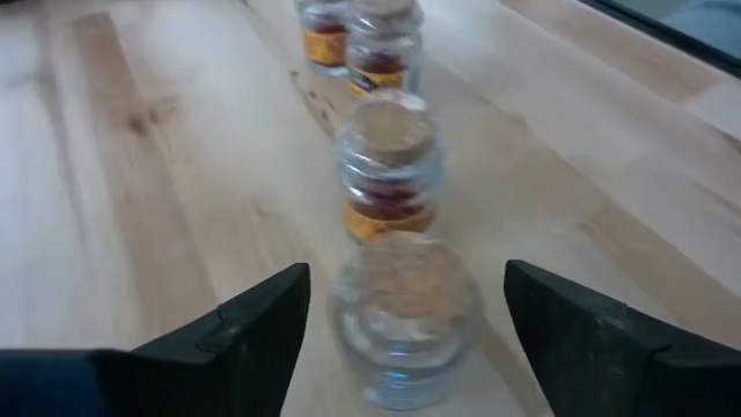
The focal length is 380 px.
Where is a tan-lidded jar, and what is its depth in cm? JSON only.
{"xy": [389, 144], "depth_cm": 12.2}
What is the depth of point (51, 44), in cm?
27.7
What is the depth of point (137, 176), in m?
0.20
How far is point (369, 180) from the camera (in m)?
0.13
